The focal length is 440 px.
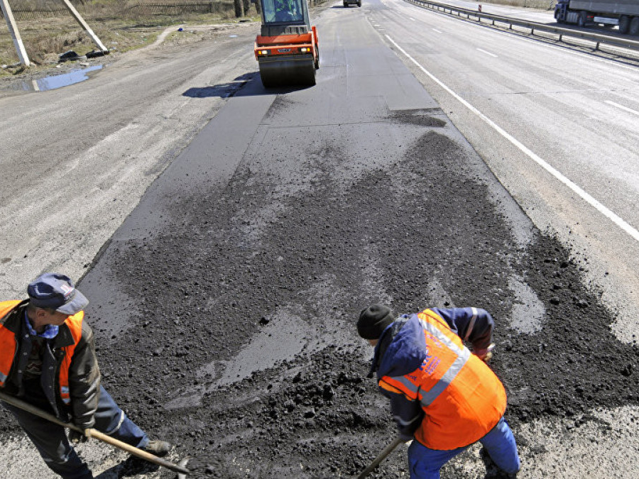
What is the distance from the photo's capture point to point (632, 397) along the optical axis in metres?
3.30

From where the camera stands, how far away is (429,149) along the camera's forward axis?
28.1 ft

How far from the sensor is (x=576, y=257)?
16.6 feet

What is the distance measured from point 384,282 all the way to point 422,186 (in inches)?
105

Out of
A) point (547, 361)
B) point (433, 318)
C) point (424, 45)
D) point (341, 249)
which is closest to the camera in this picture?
point (433, 318)

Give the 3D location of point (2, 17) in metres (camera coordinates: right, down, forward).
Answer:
(-29.93, -21.15, 45.09)

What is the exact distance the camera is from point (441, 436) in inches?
94.3

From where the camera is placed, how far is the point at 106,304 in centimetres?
513

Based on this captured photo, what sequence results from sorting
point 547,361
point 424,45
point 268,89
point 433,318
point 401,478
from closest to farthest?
point 433,318 → point 401,478 → point 547,361 → point 268,89 → point 424,45

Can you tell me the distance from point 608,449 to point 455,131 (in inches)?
300

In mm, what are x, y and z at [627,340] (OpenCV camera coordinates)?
(2849, 942, 3827)

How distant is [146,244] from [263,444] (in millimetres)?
3766

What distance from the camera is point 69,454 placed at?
10.3ft

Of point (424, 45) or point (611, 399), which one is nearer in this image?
point (611, 399)

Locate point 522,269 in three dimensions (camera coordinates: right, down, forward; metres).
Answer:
(2.37, 0.35, 4.93)

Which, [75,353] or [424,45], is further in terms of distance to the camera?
[424,45]

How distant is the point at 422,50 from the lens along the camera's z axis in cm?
2076

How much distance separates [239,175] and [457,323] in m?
6.11

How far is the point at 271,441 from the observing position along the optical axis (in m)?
3.36

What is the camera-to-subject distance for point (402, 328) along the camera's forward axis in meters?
2.39

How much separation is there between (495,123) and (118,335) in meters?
8.82

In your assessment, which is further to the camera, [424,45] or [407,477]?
[424,45]

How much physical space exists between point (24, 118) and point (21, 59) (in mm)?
10058
